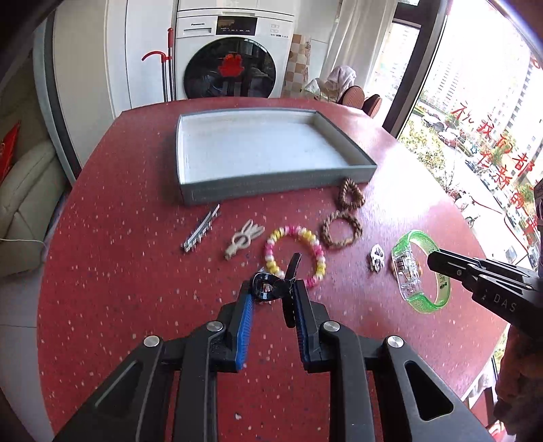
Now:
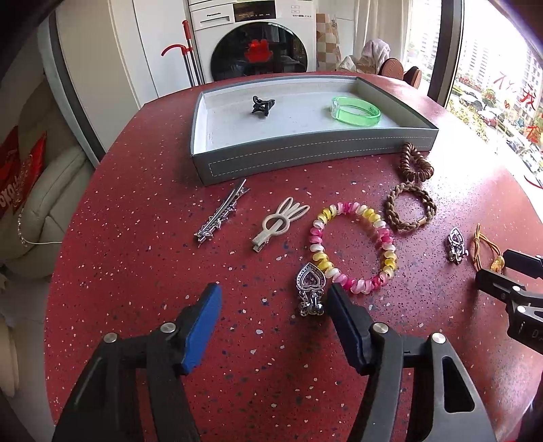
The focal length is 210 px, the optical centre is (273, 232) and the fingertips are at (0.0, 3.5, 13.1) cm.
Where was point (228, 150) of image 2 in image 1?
[208, 182]
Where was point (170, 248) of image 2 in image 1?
[161, 254]
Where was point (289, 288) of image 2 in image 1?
[249, 285]
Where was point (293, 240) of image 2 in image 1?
[252, 252]
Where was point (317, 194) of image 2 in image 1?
[271, 219]
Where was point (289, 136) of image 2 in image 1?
[254, 175]
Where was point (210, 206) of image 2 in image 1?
[191, 223]
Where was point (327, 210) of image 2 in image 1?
[277, 231]
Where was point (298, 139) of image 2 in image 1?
[260, 177]
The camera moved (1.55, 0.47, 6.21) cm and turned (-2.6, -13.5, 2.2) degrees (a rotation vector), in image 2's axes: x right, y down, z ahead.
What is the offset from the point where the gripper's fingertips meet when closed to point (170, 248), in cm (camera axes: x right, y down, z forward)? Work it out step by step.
Same point in image 1: (161, 254)
Lens distortion: too large to triangulate
Estimated depth ≈ 15.1 cm
Right of the camera ≈ -8.1 cm
Down from the camera ≈ 1.2 cm
From the fingertips = (right, down, depth) − fingertips = (-8.1, 1.2, 15.1) − (0.0, 3.5, 13.1) = (-8.1, -2.3, 2.0) cm
Is that point where the fingertips would close? no
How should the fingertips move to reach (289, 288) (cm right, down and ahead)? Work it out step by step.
Same point in image 1: (249, 285)
Lens distortion: too large to triangulate
Estimated depth ≈ 12.9 cm
Right of the camera = (x − centre x) × depth / focal length = (289 − 273) × 12.9 / 210 = 1.0 cm
Down from the camera = (y − centre y) × depth / focal length = (288 − 232) × 12.9 / 210 = 3.4 cm
From the fingertips = (right, down, depth) − fingertips = (1.0, 3.4, 12.9) − (0.0, 3.5, 13.1) = (1.0, -0.1, -0.2) cm
Is that point where the fingertips would close? yes
